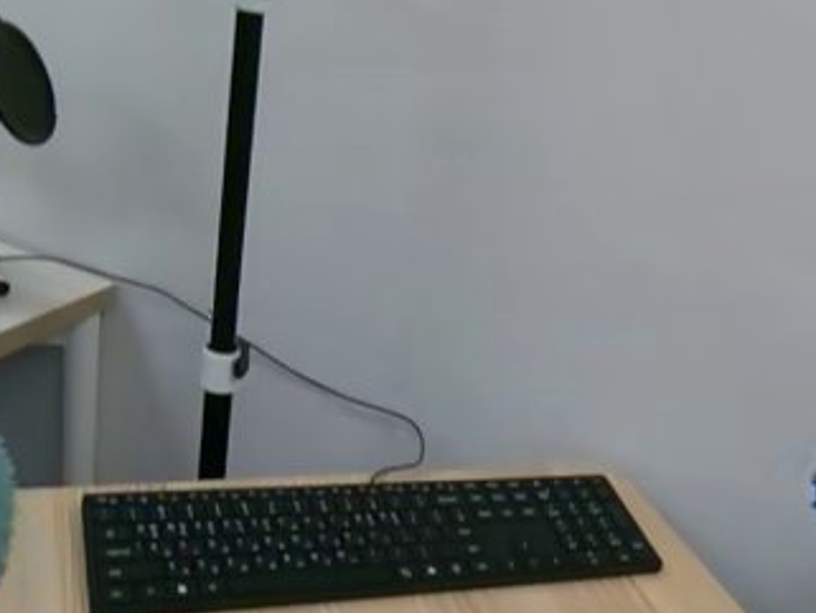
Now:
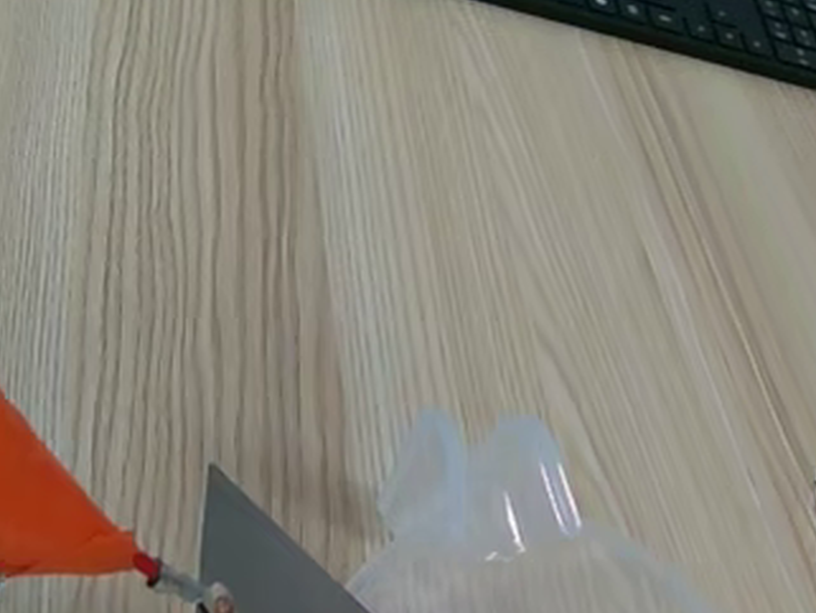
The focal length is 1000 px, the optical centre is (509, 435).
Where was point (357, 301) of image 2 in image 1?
out of view
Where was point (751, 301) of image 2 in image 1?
out of view
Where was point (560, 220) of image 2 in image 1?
out of view
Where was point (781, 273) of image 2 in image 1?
out of view
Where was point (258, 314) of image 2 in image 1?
out of view
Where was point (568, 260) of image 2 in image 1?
out of view
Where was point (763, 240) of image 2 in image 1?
out of view
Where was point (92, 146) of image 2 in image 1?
out of view
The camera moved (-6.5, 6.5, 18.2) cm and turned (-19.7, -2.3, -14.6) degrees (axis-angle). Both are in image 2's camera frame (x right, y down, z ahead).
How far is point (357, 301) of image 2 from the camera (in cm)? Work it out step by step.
Match in image 1: out of view, so can't triangulate
Depth ≈ 34.2 cm
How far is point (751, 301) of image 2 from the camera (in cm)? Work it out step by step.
Match in image 1: out of view, so can't triangulate
Depth ≈ 42.7 cm
